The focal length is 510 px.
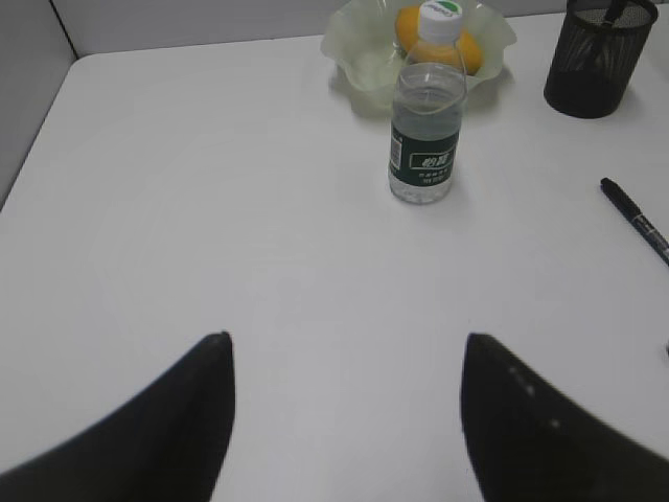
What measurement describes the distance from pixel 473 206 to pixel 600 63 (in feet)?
0.633

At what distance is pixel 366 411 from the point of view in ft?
1.158

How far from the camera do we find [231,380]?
117mm

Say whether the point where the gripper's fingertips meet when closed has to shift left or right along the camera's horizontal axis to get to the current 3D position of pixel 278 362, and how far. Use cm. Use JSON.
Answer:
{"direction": "left", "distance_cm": 4.4}

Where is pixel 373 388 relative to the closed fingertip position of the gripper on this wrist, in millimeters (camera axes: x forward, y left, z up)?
(243, -25, -74)

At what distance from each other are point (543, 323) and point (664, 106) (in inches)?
12.84

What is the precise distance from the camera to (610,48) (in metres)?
0.489

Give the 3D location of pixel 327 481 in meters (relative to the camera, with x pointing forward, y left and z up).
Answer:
(0.325, 0.004, -0.156)

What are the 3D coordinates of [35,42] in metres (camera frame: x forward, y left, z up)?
(0.576, 0.333, 0.212)

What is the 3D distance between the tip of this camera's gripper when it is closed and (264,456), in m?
0.247

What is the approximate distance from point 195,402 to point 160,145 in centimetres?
49.9

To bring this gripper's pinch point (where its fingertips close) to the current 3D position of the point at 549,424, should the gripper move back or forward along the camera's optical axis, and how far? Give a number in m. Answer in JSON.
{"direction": "back", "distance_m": 0.040}

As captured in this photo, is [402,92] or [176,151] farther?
[176,151]

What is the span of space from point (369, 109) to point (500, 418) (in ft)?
1.671

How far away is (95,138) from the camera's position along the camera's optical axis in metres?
0.563

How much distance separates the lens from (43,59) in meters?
0.592

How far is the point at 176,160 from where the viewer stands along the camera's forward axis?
1.749 feet

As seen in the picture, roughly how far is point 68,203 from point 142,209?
0.075 meters

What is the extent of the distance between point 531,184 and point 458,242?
103 millimetres

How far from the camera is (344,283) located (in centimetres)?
42.2

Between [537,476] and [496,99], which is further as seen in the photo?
[496,99]

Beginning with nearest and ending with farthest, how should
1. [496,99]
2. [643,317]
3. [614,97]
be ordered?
[643,317], [614,97], [496,99]

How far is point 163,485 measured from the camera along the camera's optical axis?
0.258 feet

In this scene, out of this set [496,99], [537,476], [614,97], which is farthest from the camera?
[496,99]

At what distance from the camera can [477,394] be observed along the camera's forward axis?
10.7 cm

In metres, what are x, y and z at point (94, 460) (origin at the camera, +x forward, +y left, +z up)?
(0.070, 0.032, -0.031)

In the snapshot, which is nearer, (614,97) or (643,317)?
(643,317)
